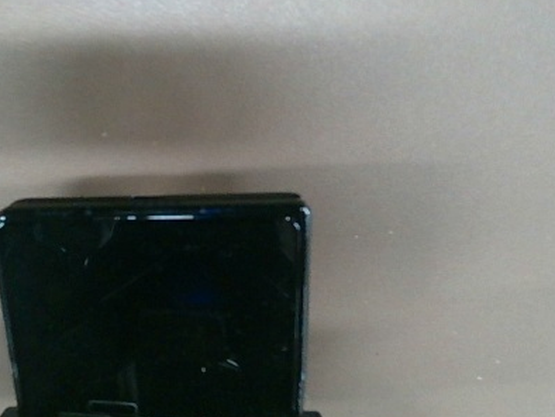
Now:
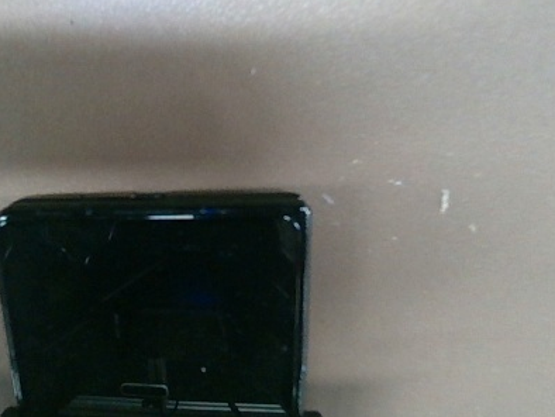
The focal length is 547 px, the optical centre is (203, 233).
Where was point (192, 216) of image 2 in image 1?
moved
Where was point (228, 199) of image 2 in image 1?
moved
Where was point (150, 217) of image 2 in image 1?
moved
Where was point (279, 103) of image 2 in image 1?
[126, 160]
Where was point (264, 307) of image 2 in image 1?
moved
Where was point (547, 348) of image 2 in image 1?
[356, 352]
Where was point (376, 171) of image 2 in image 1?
hidden
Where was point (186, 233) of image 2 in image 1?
moved
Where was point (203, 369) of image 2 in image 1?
moved
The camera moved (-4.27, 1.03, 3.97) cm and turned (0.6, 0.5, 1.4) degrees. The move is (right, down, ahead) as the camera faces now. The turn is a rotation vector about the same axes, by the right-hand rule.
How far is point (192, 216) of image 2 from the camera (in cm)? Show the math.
Match in image 1: it moved, so can't triangulate
Depth ~ 11.9 cm
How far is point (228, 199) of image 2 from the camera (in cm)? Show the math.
Match in image 1: it moved, so can't triangulate
Depth ~ 12.3 cm
